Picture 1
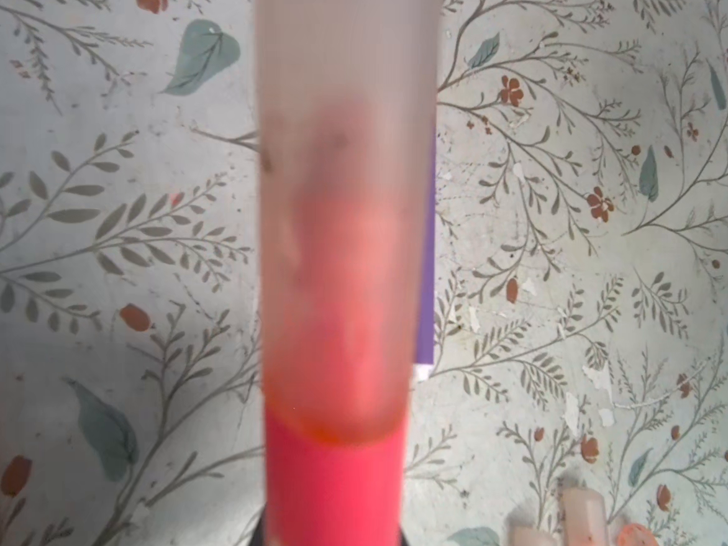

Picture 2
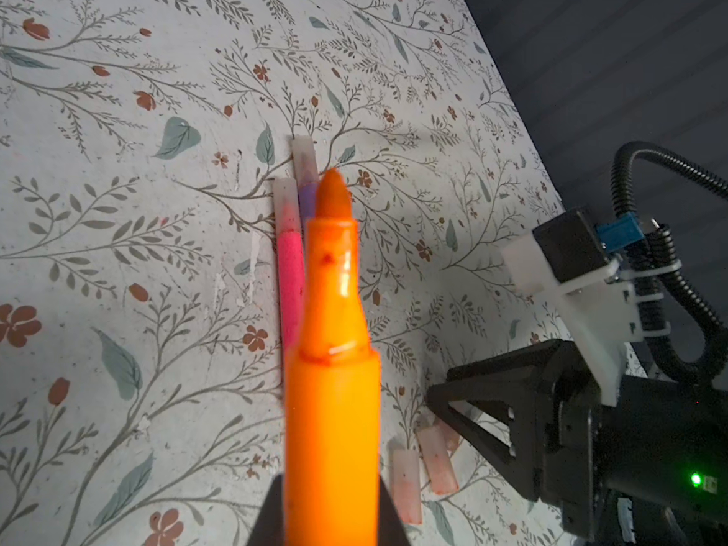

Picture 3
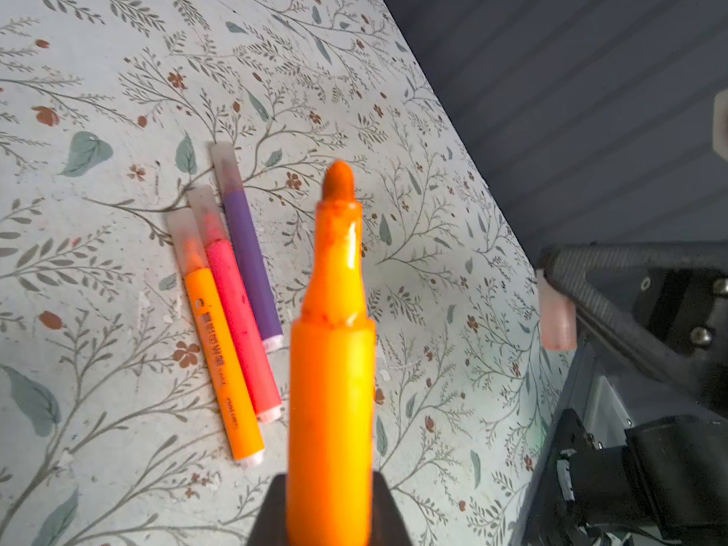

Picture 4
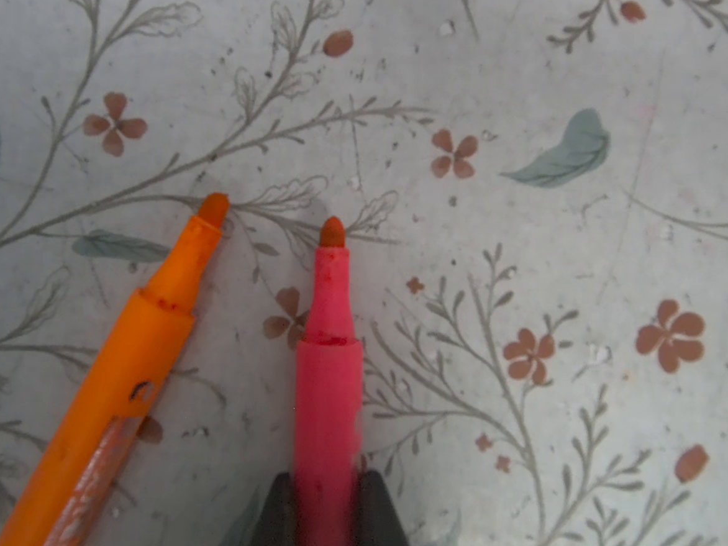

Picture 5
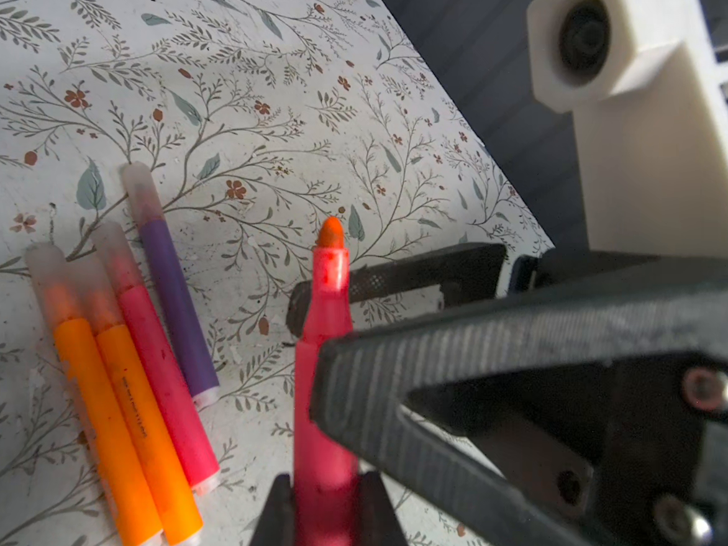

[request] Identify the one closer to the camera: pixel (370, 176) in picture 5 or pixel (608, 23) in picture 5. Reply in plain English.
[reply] Going with pixel (608, 23) in picture 5.
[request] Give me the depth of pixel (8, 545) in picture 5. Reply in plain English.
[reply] Roughly 14.7 cm from the viewpoint.
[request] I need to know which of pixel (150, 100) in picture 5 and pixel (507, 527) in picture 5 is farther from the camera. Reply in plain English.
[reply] The more distant is pixel (150, 100) in picture 5.
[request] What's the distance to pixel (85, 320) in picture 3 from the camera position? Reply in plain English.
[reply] I'd estimate 17.9 cm.
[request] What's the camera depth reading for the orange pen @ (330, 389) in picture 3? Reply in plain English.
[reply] About 6.8 cm.
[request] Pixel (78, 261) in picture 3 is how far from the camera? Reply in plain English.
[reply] Somewhere near 18.6 cm.
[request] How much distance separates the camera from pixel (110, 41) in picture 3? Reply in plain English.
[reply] Close to 24.7 cm.
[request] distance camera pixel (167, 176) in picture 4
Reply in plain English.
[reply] About 9.6 cm.
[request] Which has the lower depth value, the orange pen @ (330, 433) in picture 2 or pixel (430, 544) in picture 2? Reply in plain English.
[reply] That would be the orange pen @ (330, 433) in picture 2.
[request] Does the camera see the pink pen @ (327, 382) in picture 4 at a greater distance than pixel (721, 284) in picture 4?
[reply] No.
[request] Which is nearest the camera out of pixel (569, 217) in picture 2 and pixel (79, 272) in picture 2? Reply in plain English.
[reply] It looks like pixel (79, 272) in picture 2 is nearer.
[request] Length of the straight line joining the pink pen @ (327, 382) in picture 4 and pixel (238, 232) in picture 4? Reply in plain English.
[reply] Approximately 4.0 cm.
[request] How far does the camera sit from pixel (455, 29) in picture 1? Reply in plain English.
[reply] Depth: 20.2 cm.
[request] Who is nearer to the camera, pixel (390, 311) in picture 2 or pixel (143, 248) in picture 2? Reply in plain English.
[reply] Going with pixel (143, 248) in picture 2.
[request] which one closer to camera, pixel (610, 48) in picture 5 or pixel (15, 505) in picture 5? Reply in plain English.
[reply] Pixel (610, 48) in picture 5 is nearer the lens.
